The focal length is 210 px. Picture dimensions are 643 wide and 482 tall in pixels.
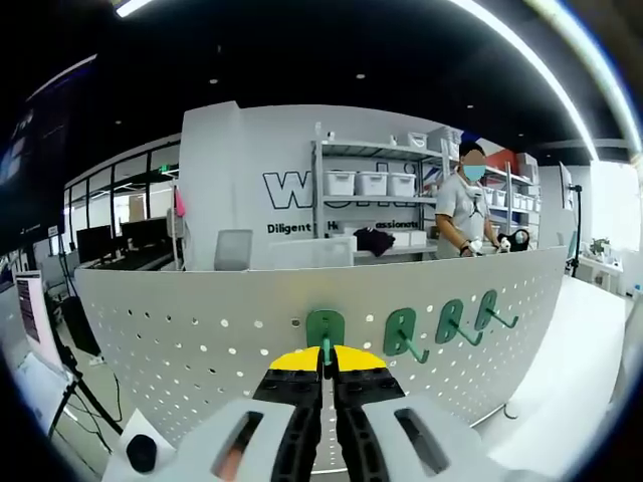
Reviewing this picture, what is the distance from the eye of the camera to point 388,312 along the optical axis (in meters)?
0.143

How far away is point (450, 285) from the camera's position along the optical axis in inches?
5.71

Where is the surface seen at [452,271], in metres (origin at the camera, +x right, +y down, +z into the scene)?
(0.100, 0.019, 0.143)

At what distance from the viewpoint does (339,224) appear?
8.522 feet

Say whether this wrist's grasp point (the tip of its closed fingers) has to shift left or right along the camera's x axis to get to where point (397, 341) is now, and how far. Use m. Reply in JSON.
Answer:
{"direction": "right", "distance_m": 0.061}

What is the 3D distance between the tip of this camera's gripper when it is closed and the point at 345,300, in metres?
0.026

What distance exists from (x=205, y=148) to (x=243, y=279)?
2.752 meters

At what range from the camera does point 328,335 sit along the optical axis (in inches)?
5.07

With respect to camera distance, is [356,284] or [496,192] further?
[496,192]

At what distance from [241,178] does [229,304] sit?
2.573 meters

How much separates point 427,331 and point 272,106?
291.7 centimetres

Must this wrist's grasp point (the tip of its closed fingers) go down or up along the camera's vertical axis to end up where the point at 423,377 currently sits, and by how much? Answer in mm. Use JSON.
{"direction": "down", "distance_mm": 77}

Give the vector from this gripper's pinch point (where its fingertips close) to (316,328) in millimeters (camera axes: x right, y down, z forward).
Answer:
(-1, 1, 4)

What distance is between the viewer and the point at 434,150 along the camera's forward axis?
2229 millimetres

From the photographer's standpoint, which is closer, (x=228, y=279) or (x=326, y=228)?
(x=228, y=279)

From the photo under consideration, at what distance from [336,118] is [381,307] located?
2832mm

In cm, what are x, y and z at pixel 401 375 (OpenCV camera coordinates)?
(7.1, 11.6, 15.9)

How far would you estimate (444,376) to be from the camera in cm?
16.9

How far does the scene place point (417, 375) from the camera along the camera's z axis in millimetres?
162

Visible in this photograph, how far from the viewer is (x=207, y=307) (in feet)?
0.426

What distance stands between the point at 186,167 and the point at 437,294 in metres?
2.859

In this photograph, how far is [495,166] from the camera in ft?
8.962

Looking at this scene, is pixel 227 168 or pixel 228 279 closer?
pixel 228 279

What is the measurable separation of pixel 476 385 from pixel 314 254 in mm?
1427

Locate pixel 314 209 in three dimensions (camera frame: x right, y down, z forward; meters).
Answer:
(-0.101, -0.463, 2.552)
